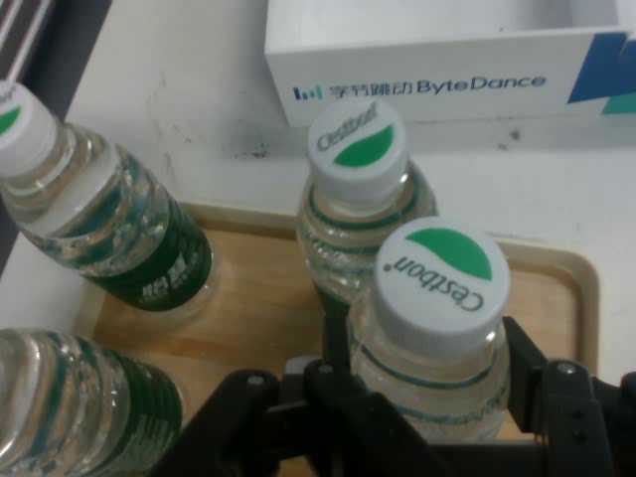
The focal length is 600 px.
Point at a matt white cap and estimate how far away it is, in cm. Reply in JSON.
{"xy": [356, 141], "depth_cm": 18.3}
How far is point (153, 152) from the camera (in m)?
0.423
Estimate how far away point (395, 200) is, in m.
0.198
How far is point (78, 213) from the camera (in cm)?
23.9
